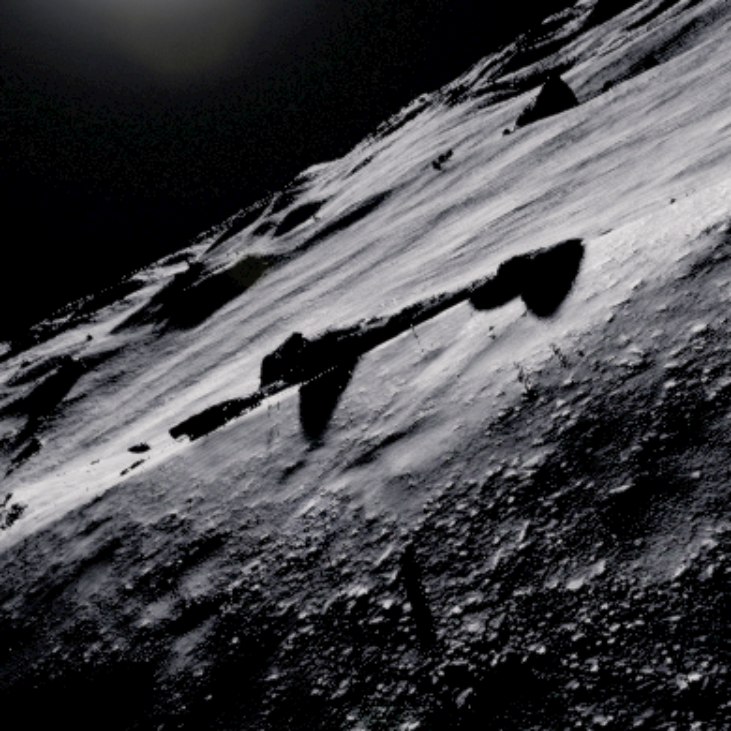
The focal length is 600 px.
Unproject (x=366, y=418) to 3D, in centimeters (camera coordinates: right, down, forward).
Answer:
(-2, 63, 714)

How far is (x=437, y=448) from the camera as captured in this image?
524 centimetres

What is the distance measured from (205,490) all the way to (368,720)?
4.78 meters

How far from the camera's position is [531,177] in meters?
69.3

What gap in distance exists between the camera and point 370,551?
4.70 metres

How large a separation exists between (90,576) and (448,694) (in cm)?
577

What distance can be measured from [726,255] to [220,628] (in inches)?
198

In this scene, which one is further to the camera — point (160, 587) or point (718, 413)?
point (160, 587)

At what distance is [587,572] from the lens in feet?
11.4

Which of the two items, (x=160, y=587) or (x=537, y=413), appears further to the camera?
(x=160, y=587)

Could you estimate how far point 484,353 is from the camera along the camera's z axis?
6.49 meters

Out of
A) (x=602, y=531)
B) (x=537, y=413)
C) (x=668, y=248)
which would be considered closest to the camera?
(x=602, y=531)

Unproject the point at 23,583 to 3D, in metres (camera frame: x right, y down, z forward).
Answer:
(-5.22, 3.34, 8.44)

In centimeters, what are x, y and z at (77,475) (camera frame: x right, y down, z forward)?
(-1541, 588, 3011)

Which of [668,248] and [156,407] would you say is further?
[156,407]

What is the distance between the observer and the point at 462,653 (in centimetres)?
353

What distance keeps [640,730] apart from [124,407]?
8026 cm

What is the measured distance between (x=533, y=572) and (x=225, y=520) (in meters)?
4.10

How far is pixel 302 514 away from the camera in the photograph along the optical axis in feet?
19.6

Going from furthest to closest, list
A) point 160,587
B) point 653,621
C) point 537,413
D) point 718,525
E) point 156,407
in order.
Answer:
point 156,407 → point 160,587 → point 537,413 → point 718,525 → point 653,621

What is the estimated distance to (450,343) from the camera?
25.0ft

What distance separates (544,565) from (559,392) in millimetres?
1576

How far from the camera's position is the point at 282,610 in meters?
4.78
